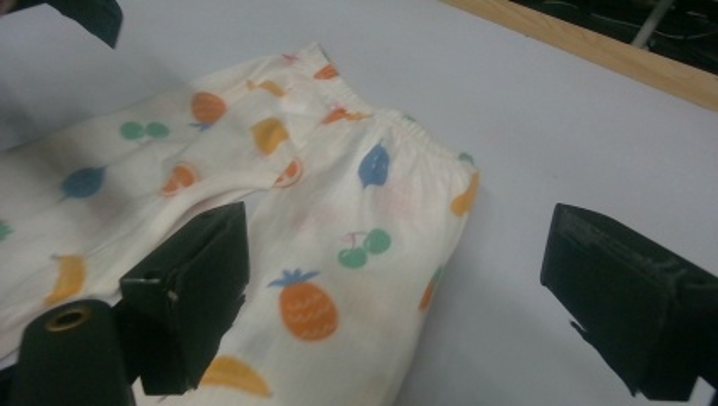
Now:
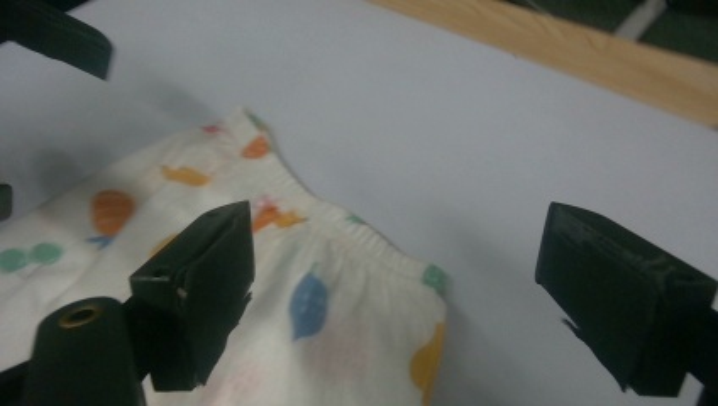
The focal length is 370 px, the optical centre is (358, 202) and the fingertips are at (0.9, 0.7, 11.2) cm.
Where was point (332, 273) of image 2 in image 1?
[393, 147]
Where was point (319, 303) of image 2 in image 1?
[383, 166]
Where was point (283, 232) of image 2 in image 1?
[353, 123]
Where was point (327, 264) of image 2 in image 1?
[390, 141]
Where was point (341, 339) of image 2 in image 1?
[396, 194]
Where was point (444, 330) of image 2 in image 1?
[475, 189]
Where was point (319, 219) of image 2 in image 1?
[381, 115]
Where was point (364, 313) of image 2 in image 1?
[414, 179]
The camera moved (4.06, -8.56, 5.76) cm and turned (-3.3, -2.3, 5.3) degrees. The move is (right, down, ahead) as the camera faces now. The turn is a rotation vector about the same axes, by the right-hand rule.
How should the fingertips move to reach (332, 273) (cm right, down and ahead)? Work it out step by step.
Match in image 1: (393, 147)
Lens distortion: small
Corrected for the turn = (393, 147) rotated by (3.3, 2.3, -5.3) degrees = (402, 121)
Parallax in y = 121 - 273 = -152 px
Pixels from centre = 121 - 202 = -81 px
Depth = (focal length * move down - pixels from centre * move ahead) / parallax = (370 * (-8.56) - (-81) * 5.76) / (-152) = (-3167.2 - (-466.56)) / (-152) = -2700.64 / (-152) = 17.8 cm
Right of the camera = (x - centre x) * depth / focal length = (332 - 358) * 17.8 / 370 = -1.3 cm
Down from the camera = (y - centre y) * depth / focal length = (273 - 202) * 17.8 / 370 = 3.4 cm
Offset = (right, down, depth) - fingertips = (-1.3, 3.4, 17.8) - (0.9, 0.7, 11.2) = (-2.2, 2.7, 6.6) cm
If I closed now, would that point be between the fingertips? no
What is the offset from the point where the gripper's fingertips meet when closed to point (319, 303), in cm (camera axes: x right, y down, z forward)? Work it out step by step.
Match in image 1: (383, 166)
Lens distortion: small
Corrected for the turn = (383, 166) rotated by (3.3, 2.3, -5.3) degrees = (394, 141)
Parallax in y = 141 - 303 = -162 px
Pixels from centre = 141 - 202 = -61 px
Depth = (focal length * move down - pixels from centre * move ahead) / parallax = (370 * (-8.56) - (-61) * 5.76) / (-162) = (-3167.2 - (-351.36)) / (-162) = -2815.84 / (-162) = 17.4 cm
Right of the camera = (x - centre x) * depth / focal length = (319 - 358) * 17.4 / 370 = -1.8 cm
Down from the camera = (y - centre y) * depth / focal length = (303 - 202) * 17.4 / 370 = 4.7 cm
Offset = (right, down, depth) - fingertips = (-1.8, 4.7, 17.4) - (0.9, 0.7, 11.2) = (-2.7, 4.0, 6.2) cm
If I closed now, would that point be between the fingertips? no
